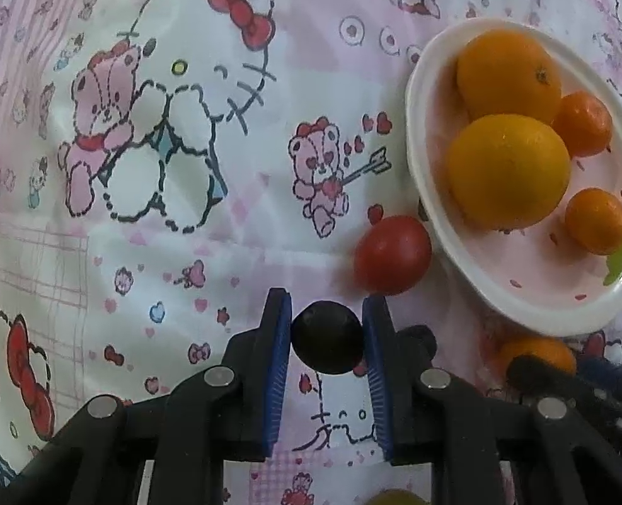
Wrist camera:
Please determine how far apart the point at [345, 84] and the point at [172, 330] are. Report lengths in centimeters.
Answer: Somewhere around 13.8 cm.
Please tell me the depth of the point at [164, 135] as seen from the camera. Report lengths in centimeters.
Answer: The point at [164, 135] sits about 15.1 cm away.
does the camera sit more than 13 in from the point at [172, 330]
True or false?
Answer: False
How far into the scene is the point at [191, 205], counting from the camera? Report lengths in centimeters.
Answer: It's 15.4 cm away.
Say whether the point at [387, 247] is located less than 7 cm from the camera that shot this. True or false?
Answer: False
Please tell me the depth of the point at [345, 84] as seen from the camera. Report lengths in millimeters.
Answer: Approximately 177 mm.
